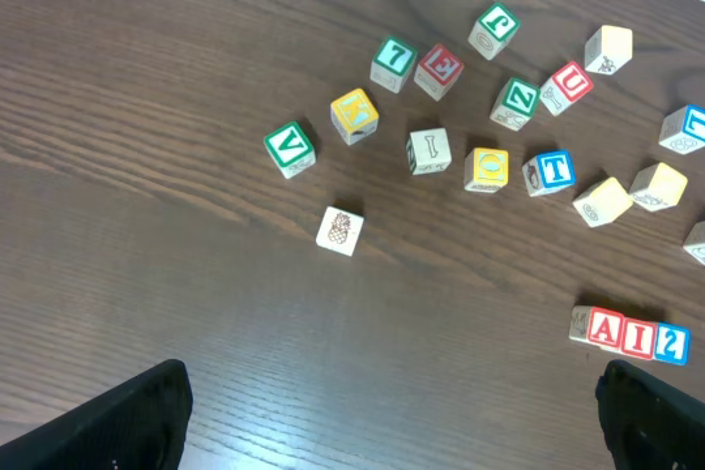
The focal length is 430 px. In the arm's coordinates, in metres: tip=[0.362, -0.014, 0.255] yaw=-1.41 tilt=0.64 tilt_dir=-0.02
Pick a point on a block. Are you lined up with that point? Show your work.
Block: at (688, 129)
Spot straight below the gripper: (346, 329)
Gap right in the image ≈ 0.302 m
Gap up in the image ≈ 0.179 m
Image right, in the arm's axes = (cos(yaw), sin(yaw)) = (cos(-1.41), sin(-1.41)) = (0.160, -0.987)
Image up, in the arm's axes = (-sin(yaw), cos(yaw)) = (0.987, 0.160)
Move = gap right · image right + gap up · image up = 0.302 · (0.160, -0.987) + 0.179 · (0.987, 0.160) = (0.225, -0.269) m
Goal = tip + move = (0.362, -0.014) + (0.225, -0.269) = (0.587, -0.283) m
Length of the move = √(0.225² + (-0.269)²) = 0.351 m
Lined up (within 0.02 m)? 0.351 ≥ 0.02, so no
